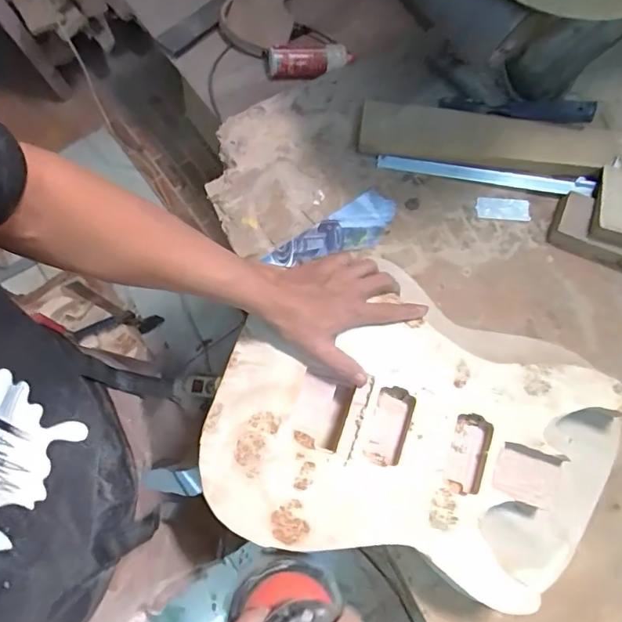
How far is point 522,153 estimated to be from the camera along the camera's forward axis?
2.149 feet

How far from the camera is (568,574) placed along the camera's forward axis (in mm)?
541

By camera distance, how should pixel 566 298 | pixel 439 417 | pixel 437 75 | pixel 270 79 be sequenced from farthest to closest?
pixel 270 79 > pixel 437 75 > pixel 566 298 > pixel 439 417

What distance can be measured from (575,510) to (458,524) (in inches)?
6.26

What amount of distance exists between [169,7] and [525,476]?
1.254 metres

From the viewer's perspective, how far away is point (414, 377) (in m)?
0.505

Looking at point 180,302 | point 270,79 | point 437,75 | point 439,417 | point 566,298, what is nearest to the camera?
point 439,417

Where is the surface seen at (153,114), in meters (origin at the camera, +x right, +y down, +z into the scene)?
(-0.483, -0.604, 1.460)

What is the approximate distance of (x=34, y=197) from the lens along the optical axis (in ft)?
1.087

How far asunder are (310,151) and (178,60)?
2.117 feet

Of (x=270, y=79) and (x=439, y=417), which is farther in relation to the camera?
(x=270, y=79)

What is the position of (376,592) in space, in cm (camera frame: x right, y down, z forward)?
(15.7, 67.6, 111.1)

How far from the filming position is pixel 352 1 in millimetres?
1193

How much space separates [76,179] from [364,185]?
0.408m

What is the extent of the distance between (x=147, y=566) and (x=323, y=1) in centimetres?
120.8

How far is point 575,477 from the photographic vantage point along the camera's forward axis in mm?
531

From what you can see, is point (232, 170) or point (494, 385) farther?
point (232, 170)

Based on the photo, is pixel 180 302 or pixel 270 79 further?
pixel 180 302

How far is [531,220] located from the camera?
65.4 cm

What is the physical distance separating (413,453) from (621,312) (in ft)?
1.198

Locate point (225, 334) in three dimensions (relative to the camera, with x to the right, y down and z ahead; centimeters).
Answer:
(-24.0, 6.7, 131.5)

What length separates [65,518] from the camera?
1.058ft

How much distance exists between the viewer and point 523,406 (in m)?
0.502
